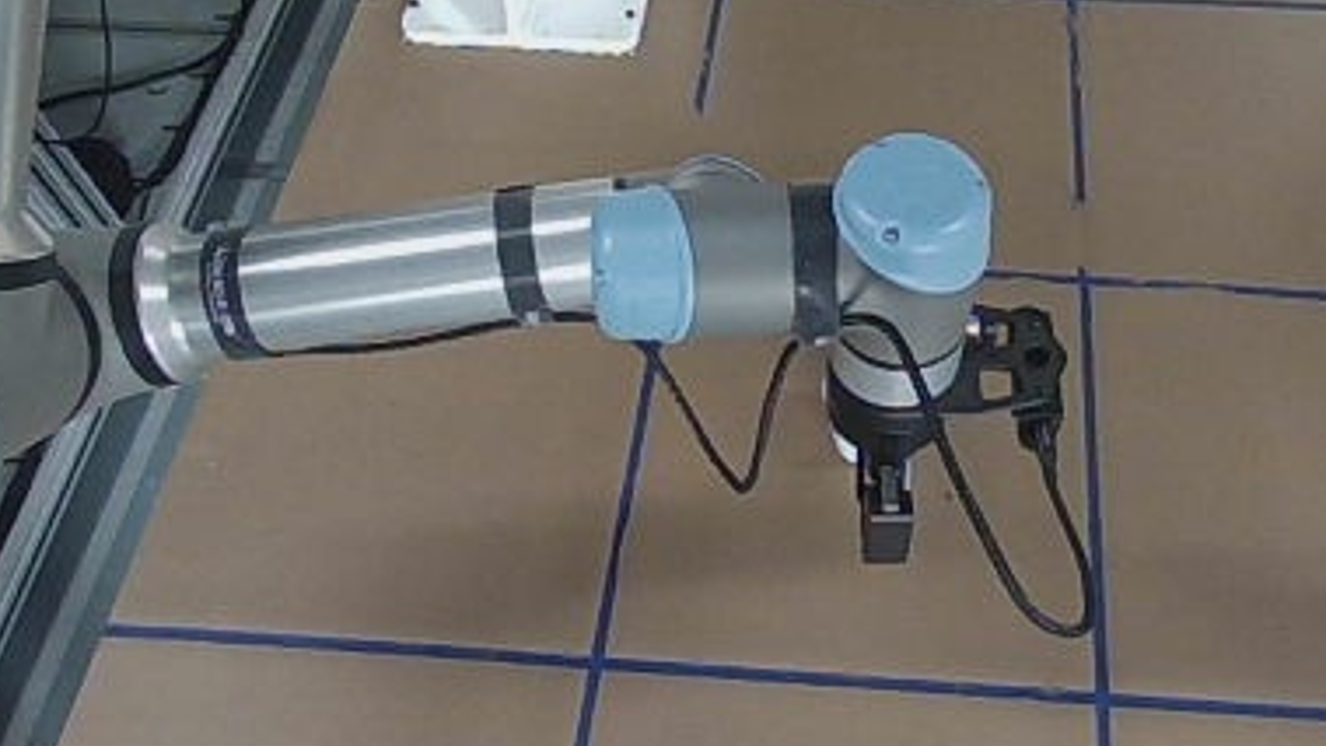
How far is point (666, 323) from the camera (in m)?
0.623
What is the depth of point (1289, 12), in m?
1.453
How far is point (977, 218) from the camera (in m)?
0.605
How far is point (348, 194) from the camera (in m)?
1.297
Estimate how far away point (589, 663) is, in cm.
102.5
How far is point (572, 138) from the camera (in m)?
1.342
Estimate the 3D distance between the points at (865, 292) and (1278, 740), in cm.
59.5
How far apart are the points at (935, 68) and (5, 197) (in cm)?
96.8
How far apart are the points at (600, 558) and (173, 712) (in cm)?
34.2
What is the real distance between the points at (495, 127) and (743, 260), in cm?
82.2
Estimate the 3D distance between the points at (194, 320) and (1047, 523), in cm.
67.7
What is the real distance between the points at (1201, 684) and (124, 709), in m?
0.839
